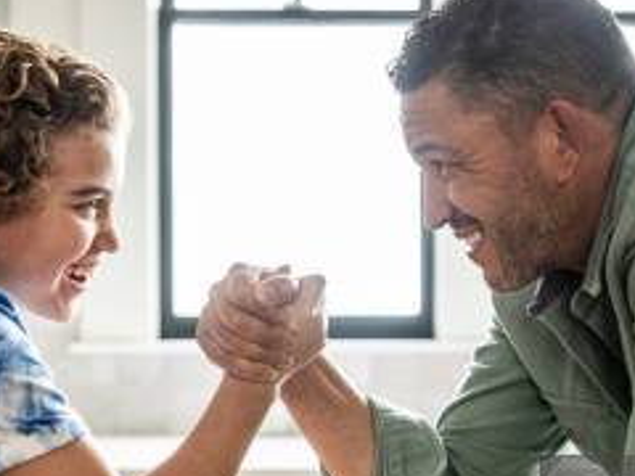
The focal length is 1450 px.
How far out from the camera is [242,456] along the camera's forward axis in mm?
1238

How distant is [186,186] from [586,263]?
2578 millimetres

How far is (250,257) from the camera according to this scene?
4.02 metres

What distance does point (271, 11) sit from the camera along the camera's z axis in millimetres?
3954

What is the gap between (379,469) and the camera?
1.47 metres

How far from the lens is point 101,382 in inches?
146

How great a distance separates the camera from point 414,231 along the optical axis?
3955mm

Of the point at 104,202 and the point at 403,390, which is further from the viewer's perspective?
the point at 403,390

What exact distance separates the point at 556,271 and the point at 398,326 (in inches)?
96.4

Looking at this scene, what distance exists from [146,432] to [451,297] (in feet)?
2.82

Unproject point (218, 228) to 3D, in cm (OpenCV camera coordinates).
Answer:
(-27, -2, 398)

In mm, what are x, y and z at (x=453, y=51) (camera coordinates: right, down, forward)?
(130, -177, 1394)

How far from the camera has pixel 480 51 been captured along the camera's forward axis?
1384 millimetres

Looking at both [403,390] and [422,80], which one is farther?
[403,390]

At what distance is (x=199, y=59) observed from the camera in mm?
3976

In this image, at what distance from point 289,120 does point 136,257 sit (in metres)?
0.57

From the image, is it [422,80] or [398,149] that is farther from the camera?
[398,149]

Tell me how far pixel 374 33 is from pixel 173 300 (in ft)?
2.96

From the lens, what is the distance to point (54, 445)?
118 cm

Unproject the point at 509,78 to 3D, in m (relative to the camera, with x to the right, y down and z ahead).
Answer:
(0.18, -0.15, 1.38)

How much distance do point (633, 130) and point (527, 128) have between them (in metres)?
0.10
